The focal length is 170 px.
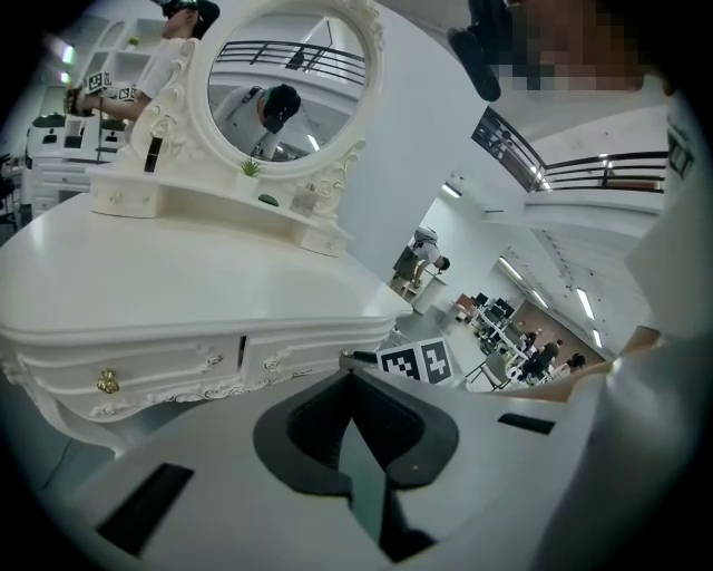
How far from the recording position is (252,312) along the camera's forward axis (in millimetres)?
203

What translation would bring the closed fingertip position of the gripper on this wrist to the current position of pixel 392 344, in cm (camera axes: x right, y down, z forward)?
(41.8, 58.6, 165.9)

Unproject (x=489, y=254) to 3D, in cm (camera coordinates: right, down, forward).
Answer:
(324.3, -74.6, 335.6)

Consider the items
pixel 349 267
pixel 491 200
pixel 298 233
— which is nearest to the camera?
pixel 298 233

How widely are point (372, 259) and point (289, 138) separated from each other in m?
0.656

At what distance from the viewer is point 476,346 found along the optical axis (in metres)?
3.730

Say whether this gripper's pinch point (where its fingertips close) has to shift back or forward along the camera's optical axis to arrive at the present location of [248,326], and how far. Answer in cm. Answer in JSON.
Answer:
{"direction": "forward", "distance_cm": 7.9}

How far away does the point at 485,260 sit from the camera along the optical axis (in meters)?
3.409

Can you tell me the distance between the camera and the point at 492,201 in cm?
242.3

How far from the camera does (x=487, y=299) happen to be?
4450mm

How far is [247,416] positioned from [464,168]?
133.70 inches

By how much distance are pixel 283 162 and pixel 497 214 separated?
4.065 meters

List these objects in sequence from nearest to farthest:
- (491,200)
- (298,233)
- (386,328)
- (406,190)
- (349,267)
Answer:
(386,328), (298,233), (349,267), (406,190), (491,200)

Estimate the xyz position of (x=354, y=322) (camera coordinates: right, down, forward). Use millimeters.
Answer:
(2, 72, 321)

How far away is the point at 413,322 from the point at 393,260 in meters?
2.096

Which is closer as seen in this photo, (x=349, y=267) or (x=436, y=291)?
(x=349, y=267)

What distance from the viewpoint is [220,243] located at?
0.292m

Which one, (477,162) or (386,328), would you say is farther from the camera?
(477,162)

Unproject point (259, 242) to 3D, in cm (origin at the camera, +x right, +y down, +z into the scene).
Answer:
(-24.0, -11.0, 38.8)

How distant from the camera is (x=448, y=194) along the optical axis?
2.975 meters

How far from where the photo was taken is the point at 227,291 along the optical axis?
0.208 m

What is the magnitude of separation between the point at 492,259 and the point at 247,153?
15.669 ft

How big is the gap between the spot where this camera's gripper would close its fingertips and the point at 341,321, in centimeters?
19.0

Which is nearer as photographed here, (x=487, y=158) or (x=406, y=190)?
(x=406, y=190)

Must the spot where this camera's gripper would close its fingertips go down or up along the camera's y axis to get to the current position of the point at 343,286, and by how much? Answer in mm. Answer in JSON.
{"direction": "up", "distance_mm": 53}

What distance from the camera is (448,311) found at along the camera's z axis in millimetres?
3706

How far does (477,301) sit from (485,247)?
7.249ft
